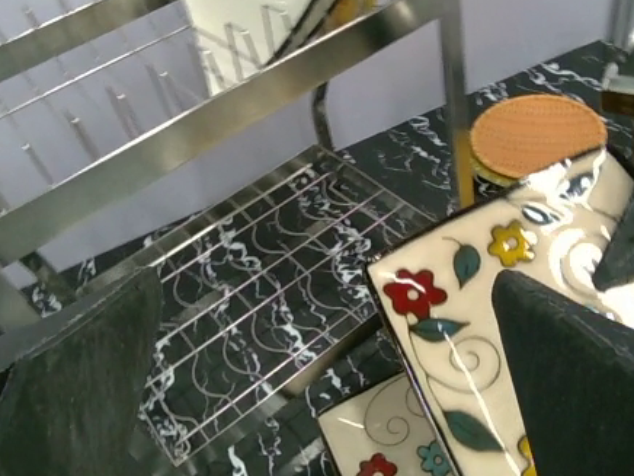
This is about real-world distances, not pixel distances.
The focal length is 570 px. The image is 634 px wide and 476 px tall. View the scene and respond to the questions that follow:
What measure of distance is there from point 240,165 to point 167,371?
1.061 feet

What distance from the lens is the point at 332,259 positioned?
0.735m

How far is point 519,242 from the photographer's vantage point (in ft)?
1.325

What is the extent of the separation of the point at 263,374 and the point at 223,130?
1.157 ft

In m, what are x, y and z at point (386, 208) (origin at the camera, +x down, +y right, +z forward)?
(-0.040, 0.095, 0.776)

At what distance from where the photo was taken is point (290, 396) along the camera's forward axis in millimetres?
601

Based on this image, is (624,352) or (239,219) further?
(239,219)

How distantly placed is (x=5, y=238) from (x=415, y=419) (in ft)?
1.285

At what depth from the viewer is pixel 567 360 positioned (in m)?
0.103

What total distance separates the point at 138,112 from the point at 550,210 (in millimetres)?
531

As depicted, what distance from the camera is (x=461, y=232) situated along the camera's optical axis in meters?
0.417

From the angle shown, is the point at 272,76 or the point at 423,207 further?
the point at 423,207

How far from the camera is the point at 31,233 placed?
32.4cm

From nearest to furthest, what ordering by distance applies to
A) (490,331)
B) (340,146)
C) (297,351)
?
(490,331) → (297,351) → (340,146)

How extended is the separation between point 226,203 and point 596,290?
53.4 cm

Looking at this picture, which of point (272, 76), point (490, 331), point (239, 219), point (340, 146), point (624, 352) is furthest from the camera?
point (340, 146)

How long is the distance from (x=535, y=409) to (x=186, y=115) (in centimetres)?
28.0

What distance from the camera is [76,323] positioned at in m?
0.104

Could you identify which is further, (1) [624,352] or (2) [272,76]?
(2) [272,76]

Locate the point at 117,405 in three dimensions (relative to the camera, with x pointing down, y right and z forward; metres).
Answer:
(0.034, -0.041, 0.118)

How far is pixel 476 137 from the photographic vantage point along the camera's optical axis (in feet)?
2.600

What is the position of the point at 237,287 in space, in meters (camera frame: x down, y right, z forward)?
(0.063, -0.101, 0.735)

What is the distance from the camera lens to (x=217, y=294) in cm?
73.4
